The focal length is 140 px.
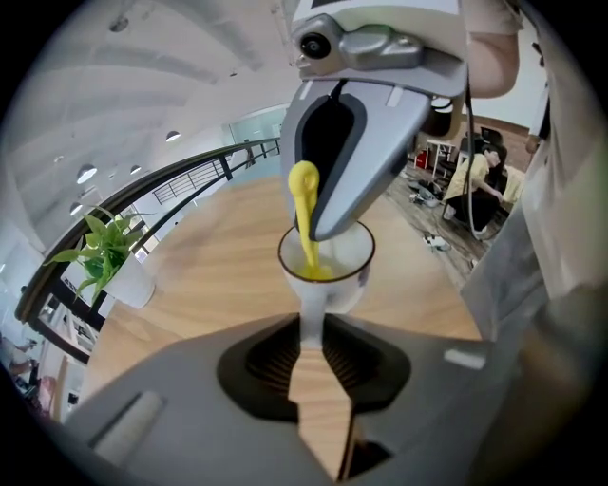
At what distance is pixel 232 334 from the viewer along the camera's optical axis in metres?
0.063

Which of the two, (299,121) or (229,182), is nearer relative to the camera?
(299,121)

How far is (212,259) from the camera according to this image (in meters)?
0.277

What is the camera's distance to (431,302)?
0.454 feet

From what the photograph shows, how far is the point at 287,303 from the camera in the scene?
0.595ft

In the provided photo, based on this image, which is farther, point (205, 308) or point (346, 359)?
point (205, 308)

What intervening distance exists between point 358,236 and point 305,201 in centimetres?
6.7

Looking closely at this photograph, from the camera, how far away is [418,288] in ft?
0.518

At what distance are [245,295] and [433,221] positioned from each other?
191.3cm

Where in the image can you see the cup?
(347, 254)

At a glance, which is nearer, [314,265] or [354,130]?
[354,130]

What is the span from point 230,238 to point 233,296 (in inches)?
6.82

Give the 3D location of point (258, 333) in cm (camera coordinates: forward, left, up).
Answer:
(6.7, 2.6, -5.0)

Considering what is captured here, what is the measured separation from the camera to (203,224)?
431 millimetres

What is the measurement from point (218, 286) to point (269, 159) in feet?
5.198

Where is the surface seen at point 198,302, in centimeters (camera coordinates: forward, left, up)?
(19.8, 18.7, -10.3)

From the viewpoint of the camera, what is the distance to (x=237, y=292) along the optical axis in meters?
0.205

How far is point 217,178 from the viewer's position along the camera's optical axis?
3.518 feet
